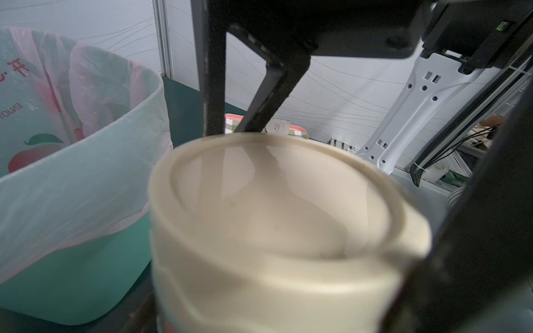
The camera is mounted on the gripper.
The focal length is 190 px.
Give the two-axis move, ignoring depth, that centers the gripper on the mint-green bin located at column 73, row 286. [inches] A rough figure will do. left 7 inches, then down 4 inches
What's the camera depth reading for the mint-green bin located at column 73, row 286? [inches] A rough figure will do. approx. 7 inches
